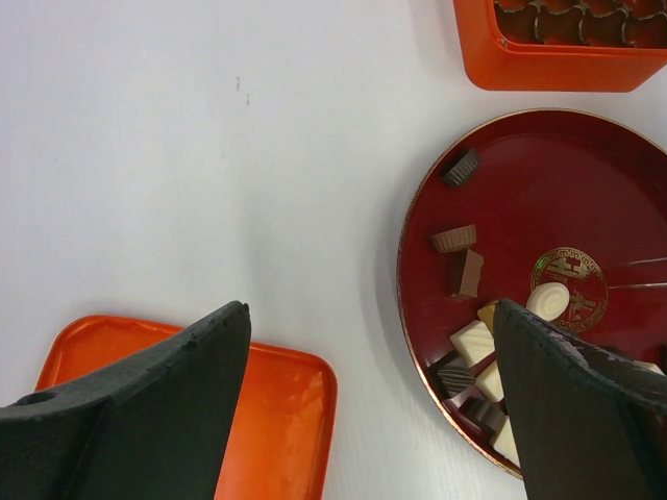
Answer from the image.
> Would panning the wrist camera slightly right bring the red plate at pixel (582, 202) nearer the image centre?
Yes
> Sorting detections by x ascending, would the red plate at pixel (582, 202) come after or before an object sitting exactly at the image centre?
After
> To swap the orange lid and the round tan emblem, which way should someone at the camera slide the orange lid, right or left?
Right
> Starting at the orange lid in the picture, which direction, left or right, leads horizontally to the round tan emblem?
Right
